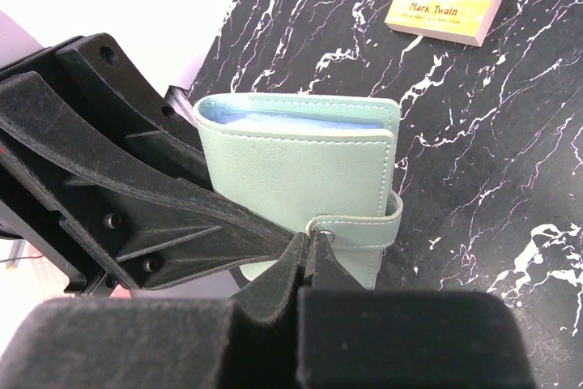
Would a rightward sideways sweep of the gripper, in the camera's view, be the direction that could clip the orange booklet?
A: no B: yes
Answer:
B
To push the orange booklet off the farther of the photo's left and right edges, which side of it do I poke, left or right?
A: left B: right
Answer:
B
